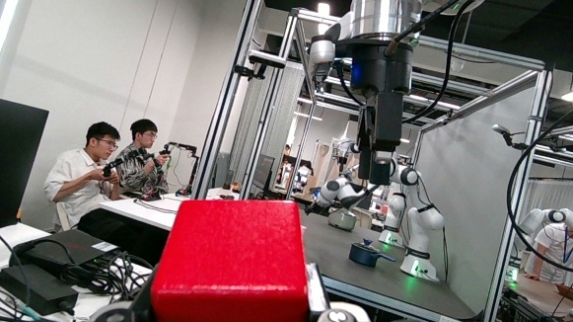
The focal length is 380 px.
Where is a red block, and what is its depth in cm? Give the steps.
Location: (230, 284)
Endpoints: (153, 285), (306, 285)
Size in the image = 306 - 153 = 153 px
Physical size ~ 4.5 cm
Distance = focal length * physical size / size in the image = 380 * 4.5 / 153 = 11.2 cm
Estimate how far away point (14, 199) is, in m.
0.985
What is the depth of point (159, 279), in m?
0.114
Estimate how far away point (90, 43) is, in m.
3.118
